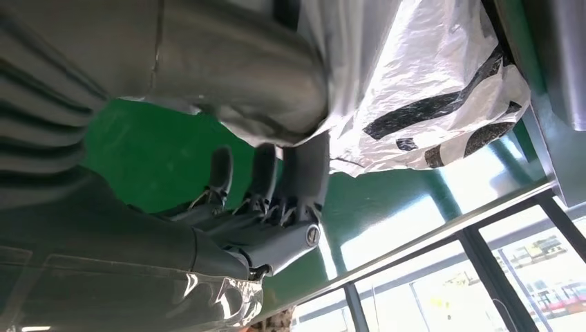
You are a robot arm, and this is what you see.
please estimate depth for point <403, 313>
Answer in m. 3.11 m
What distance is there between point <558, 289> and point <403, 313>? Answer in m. 1.34 m
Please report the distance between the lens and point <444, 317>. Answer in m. 2.83 m
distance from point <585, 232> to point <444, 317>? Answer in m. 1.36 m
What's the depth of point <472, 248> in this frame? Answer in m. 2.72 m
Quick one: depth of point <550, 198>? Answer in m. 2.47 m
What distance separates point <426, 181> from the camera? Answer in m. 0.55 m
